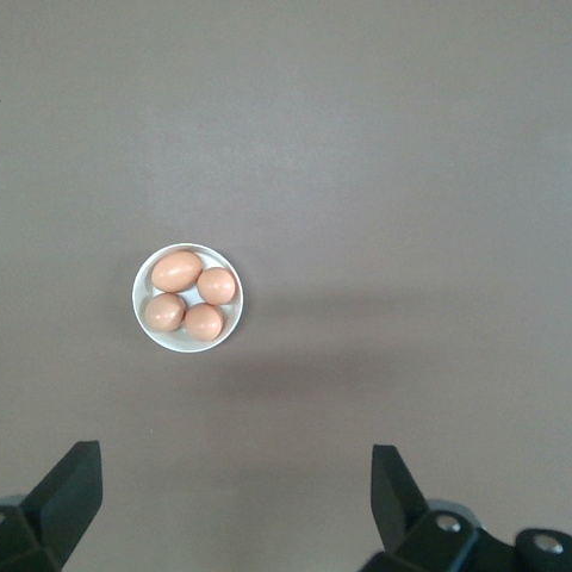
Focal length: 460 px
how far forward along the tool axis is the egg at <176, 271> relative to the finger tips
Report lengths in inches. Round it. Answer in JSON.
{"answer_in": 14}

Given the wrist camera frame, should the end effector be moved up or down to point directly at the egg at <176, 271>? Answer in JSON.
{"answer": "up"}

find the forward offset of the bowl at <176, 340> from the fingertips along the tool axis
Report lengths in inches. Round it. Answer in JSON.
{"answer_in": 14}

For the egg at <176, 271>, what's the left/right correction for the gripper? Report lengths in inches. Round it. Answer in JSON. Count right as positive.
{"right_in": -3}

